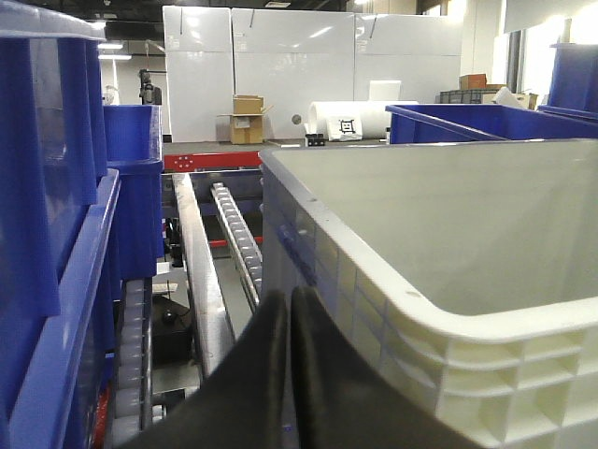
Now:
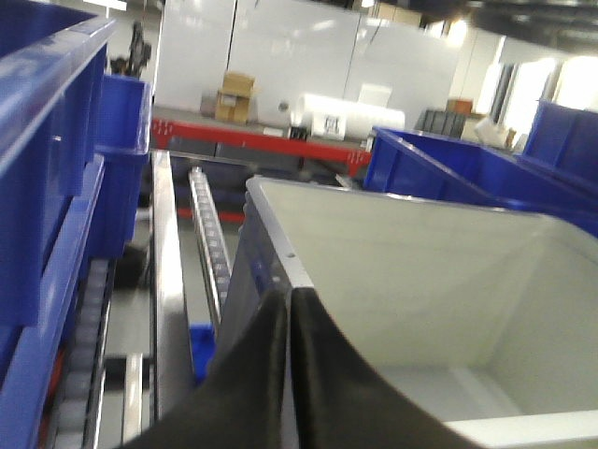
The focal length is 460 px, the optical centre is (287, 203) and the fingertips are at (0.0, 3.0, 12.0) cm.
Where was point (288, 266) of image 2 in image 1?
[311, 209]
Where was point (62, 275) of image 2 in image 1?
[82, 271]
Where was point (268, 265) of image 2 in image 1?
[293, 222]
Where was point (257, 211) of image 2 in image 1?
[273, 174]
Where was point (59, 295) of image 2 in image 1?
[80, 289]
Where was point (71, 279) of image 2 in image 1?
[93, 274]
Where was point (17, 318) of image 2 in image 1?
[37, 306]
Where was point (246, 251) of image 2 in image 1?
[270, 222]
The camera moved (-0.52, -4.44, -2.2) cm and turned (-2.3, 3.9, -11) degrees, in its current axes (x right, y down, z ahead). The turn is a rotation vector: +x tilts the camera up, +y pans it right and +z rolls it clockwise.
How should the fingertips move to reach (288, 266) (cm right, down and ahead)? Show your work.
Match in image 1: (311, 209)
Lens distortion: small
Without the rotation = (311, 209) rotated by (2.3, -3.9, 11) degrees = (280, 192)
Disparity in y = 192 - 266 = -74 px
Pixels from centre = 192 - 203 = -11 px
Depth = (focal length × move down - pixels from centre × move ahead) / disparity = (460 × (-4.44) - (-11) × (-2.2)) / (-74) = (-2042.4 - 24.2) / (-74) = -2066.6 / (-74) = 27.9 cm
Right of the camera = (x - centre x) × depth / focal length = (288 - 287) × 27.9 / 460 = 0.1 cm
Down from the camera = (y - centre y) × depth / focal length = (266 - 203) × 27.9 / 460 = 3.8 cm
From the fingertips = (right, down, depth) - fingertips = (0.1, 3.8, 27.9) - (0.0, 3.0, 12.0) = (0.1, 0.8, 15.9) cm
Between the fingers? no
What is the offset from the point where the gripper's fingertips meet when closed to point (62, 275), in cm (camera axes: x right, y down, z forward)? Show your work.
Match in image 1: (82, 271)
Lens distortion: small
Without the rotation = (82, 271) rotated by (2.3, -3.9, 11) degrees = (36, 210)
Disparity in y = 210 - 275 = -65 px
Pixels from centre = 210 - 203 = 7 px
Depth = (focal length × move down - pixels from centre × move ahead) / disparity = (460 × (-4.44) - 7 × (-2.2)) / (-65) = (-2042.4 - (-15.4)) / (-65) = -2027 / (-65) = 31.2 cm
Right of the camera = (x - centre x) × depth / focal length = (62 - 287) × 31.2 / 460 = -15.3 cm
Down from the camera = (y - centre y) × depth / focal length = (275 - 203) × 31.2 / 460 = 4.9 cm
From the fingertips = (right, down, depth) - fingertips = (-15.3, 4.9, 31.2) - (0.0, 3.0, 12.0) = (-15.3, 1.9, 19.2) cm
Between the fingers? no
